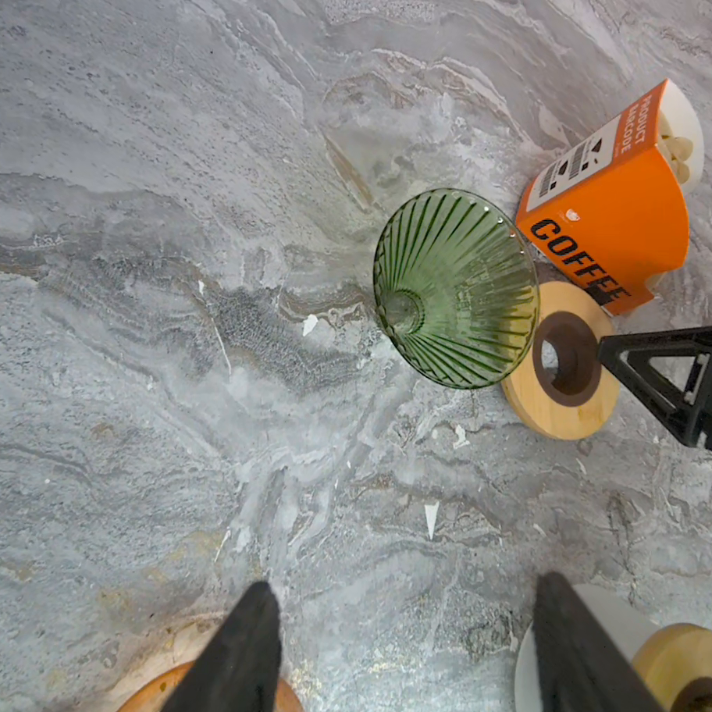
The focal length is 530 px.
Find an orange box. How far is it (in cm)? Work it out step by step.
Pixel: (600, 215)
Endpoints: (582, 141), (687, 251)
Size in pixels = sqrt((687 - 582)^2 + (251 - 141)^2) = 152 px
Real size ≈ 9.3 cm
Distance = focal length * real size / size in pixels = 530 * 9.3 / 152 = 32.4 cm
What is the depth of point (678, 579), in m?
0.400
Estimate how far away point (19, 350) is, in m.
0.245
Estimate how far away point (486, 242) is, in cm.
28.8
